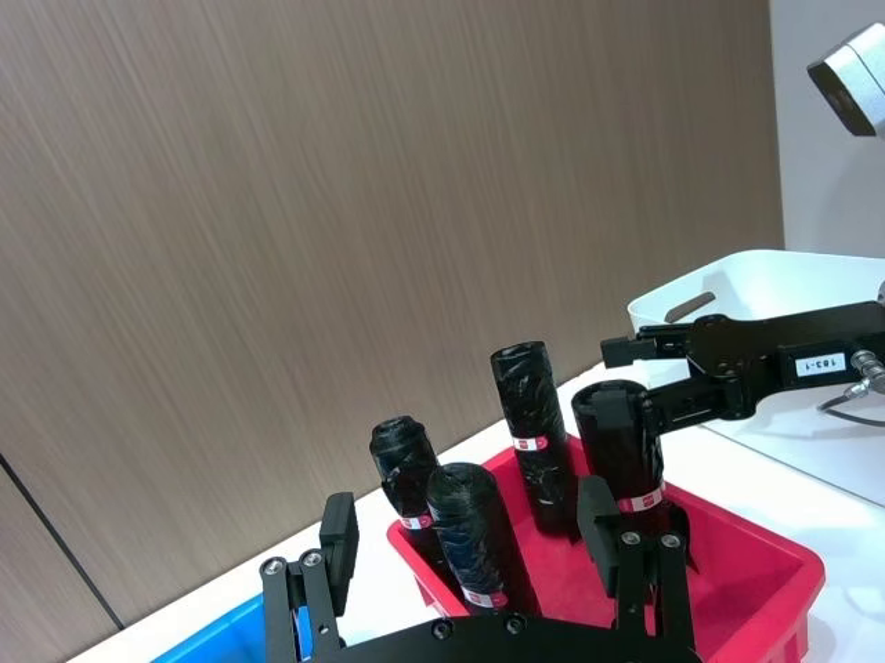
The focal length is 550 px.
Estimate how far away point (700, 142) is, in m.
0.735
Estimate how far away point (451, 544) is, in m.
0.296
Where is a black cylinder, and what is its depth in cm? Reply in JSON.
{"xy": [465, 503], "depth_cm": 28.9}
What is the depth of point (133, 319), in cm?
47.3
